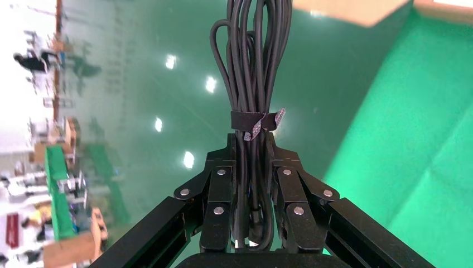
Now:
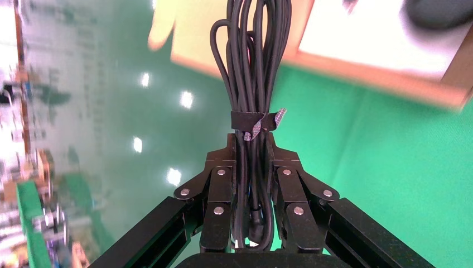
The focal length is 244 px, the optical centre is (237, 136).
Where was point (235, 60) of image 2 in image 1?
moved
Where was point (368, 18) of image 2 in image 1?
out of view
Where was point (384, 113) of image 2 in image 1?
out of view
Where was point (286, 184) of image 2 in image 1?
on the gripper
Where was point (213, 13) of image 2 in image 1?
out of view
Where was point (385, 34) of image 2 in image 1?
out of view
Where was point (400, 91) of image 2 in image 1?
out of view
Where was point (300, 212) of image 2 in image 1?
on the gripper
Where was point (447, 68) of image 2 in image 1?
out of view
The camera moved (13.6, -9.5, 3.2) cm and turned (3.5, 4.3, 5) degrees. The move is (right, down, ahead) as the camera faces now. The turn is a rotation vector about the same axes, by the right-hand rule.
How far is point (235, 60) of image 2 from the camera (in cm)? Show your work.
Match in image 1: it moved, so can't triangulate
Estimated depth ≈ 13.6 cm
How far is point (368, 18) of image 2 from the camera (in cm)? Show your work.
Match in image 1: out of view, so can't triangulate
Estimated depth ≈ 23.9 cm
